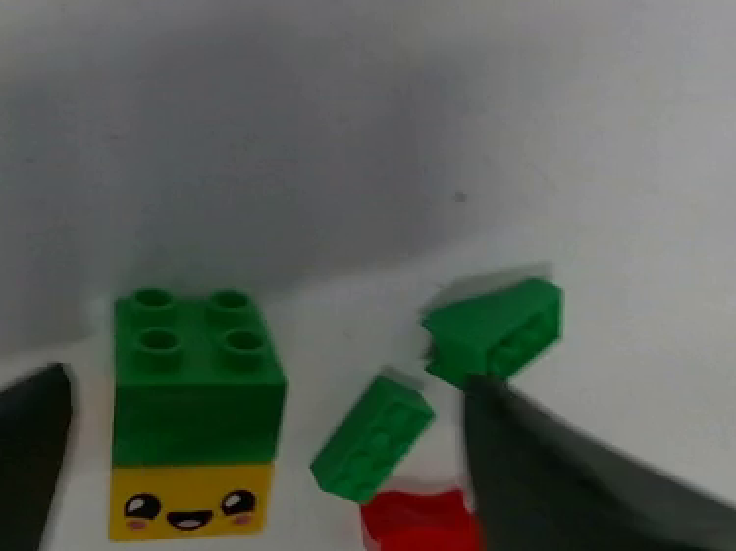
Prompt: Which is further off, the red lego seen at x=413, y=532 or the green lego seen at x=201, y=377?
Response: red lego

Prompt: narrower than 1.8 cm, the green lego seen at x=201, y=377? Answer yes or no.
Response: No.

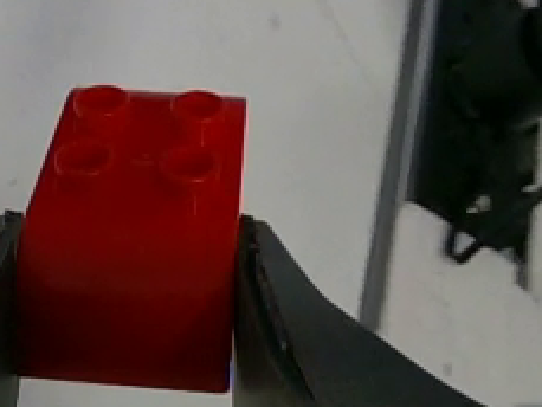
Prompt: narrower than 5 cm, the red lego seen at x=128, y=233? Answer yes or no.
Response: Yes.

